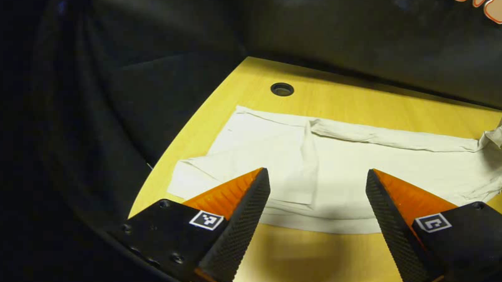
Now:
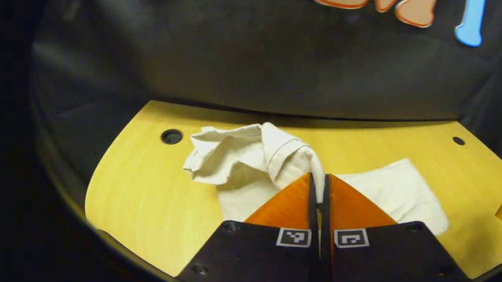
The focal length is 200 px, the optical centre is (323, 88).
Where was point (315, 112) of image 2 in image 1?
[413, 82]
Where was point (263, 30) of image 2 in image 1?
[396, 4]
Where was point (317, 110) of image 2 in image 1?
[415, 81]
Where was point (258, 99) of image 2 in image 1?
[373, 63]
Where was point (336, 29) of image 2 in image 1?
[446, 14]
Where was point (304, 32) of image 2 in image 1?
[425, 12]
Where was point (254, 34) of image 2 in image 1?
[388, 6]
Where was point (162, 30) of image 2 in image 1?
out of view
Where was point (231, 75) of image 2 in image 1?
[357, 38]
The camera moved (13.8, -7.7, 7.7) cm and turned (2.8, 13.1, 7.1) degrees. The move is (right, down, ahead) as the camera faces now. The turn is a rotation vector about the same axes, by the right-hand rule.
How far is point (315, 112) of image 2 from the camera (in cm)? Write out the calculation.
Same point in image 1: (413, 82)
Lens distortion: too large to triangulate
Depth: about 46.3 cm
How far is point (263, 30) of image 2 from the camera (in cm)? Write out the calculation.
Same point in image 1: (396, 4)
Lens distortion: too large to triangulate
Depth: about 30.7 cm
